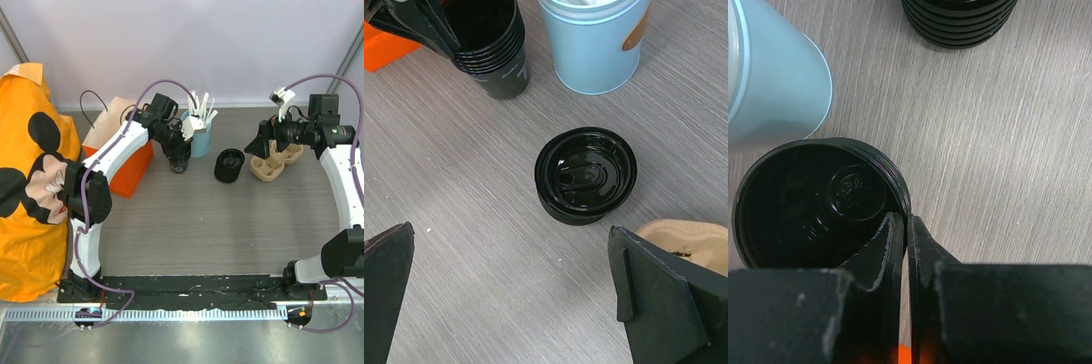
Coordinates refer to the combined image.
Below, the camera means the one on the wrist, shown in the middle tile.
(1) Estimate the left/right move needed to align the gripper with the brown pulp cup carrier at pixel (x=725, y=246).
[A] left by 19.6 centimeters
[B] right by 19.6 centimeters
Solution: [B] right by 19.6 centimeters
(2) how far in front of the tool tip is the brown pulp cup carrier at pixel (x=725, y=246), along the approach
[A] 13.0 centimeters
[B] 8.3 centimeters
Solution: [B] 8.3 centimeters
